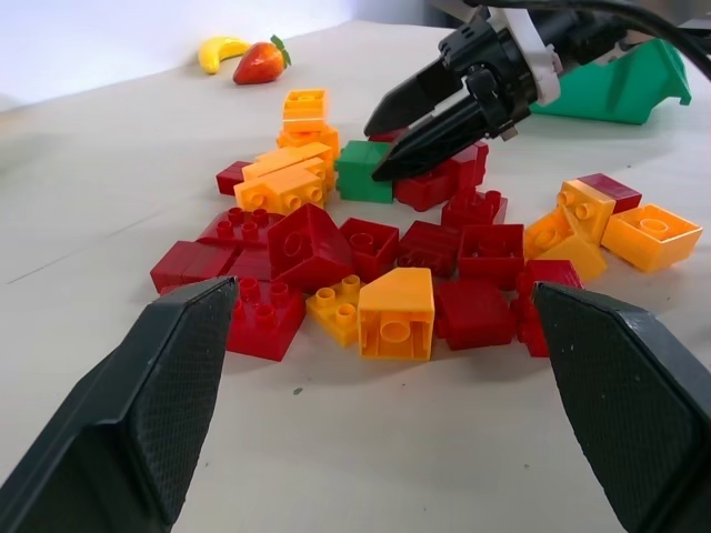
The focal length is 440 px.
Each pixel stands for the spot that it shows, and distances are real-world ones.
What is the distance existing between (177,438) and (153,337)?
0.017 meters

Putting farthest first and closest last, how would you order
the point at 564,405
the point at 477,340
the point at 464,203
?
the point at 464,203, the point at 477,340, the point at 564,405

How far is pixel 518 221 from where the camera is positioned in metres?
0.295

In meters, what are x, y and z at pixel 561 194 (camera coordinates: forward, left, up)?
(0.261, -0.123, 0.044)

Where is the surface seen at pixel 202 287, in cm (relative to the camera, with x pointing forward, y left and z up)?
(9.0, 3.2, -0.4)

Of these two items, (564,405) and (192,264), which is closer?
(564,405)

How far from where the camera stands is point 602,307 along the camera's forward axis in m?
0.079

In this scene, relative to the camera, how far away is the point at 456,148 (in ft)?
0.893

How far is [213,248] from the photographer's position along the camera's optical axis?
246 mm

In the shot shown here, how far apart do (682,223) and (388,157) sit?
17.2 centimetres

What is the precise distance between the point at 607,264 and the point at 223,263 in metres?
0.215

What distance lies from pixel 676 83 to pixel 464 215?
0.282 m

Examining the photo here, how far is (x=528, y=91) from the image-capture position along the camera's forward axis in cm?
24.3

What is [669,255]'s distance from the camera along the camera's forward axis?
23.6cm

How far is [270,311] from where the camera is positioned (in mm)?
200

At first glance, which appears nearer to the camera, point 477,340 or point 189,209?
point 477,340

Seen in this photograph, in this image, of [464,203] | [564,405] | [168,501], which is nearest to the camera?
[168,501]

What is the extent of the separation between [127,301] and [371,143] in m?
0.195

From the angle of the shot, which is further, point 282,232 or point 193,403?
point 282,232

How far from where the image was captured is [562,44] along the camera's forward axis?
0.774 ft

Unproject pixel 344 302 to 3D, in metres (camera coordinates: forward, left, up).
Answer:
(0.214, 0.005, -0.017)

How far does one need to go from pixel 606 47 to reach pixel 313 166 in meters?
0.185

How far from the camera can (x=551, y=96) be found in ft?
0.790
